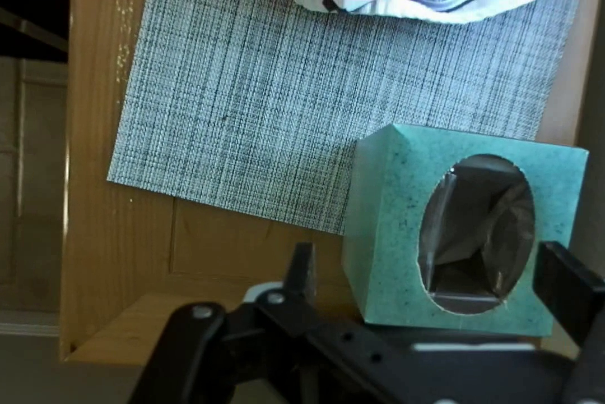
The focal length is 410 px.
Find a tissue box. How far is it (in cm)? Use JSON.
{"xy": [462, 197], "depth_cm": 21.9}
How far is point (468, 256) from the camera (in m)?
0.224
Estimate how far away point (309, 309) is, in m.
0.109
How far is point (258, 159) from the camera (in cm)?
33.2
